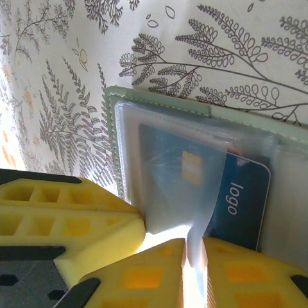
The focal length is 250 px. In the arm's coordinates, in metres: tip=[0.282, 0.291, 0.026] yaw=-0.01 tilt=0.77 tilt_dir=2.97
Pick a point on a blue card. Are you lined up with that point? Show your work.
Blue card: at (240, 199)
Where the gripper would land, going straight down: (202, 243)
Gap right in the picture ≈ 0.016 m
Gap up in the picture ≈ 0.024 m
Picture right, in the arm's axes = (cos(yaw), sin(yaw)) = (cos(-0.01), sin(-0.01)) = (1.000, -0.010)
Picture up, in the arm's axes = (-sin(yaw), cos(yaw)) = (0.010, 1.000)
Move = gap right * picture right + gap up * picture up = 0.016 * (1.000, -0.010) + 0.024 * (0.010, 1.000) = (0.016, 0.024) m
Goal = tip + move = (0.282, 0.291) + (0.016, 0.024) = (0.298, 0.315) m
Distance to move = sqrt(0.016^2 + 0.024^2) = 0.029 m
Lined up (within 0.02 m)? 0.029 >= 0.02, so no
